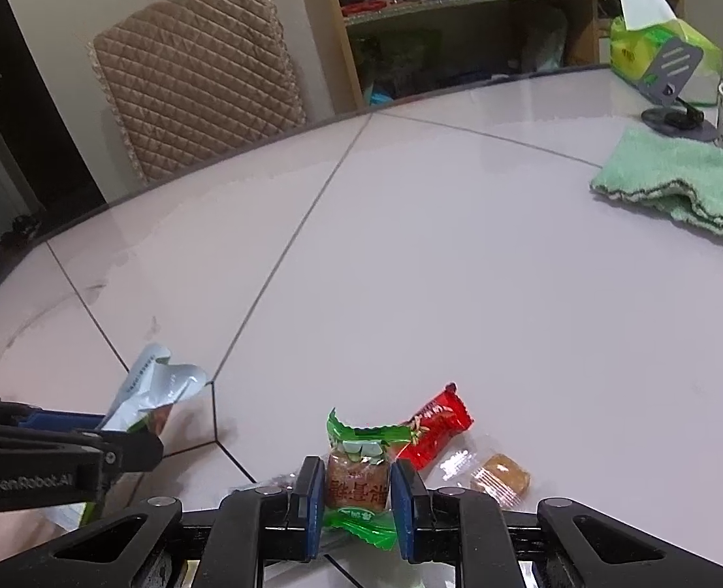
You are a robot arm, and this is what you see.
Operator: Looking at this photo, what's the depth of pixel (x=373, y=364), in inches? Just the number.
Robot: 10.7
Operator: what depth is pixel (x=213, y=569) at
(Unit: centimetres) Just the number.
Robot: 6.1
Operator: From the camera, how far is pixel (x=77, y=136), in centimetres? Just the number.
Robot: 119.7
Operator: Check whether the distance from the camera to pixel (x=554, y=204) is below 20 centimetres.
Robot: No
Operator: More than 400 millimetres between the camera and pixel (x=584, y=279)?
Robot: No
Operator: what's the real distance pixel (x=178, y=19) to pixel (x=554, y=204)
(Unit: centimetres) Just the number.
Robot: 96.1
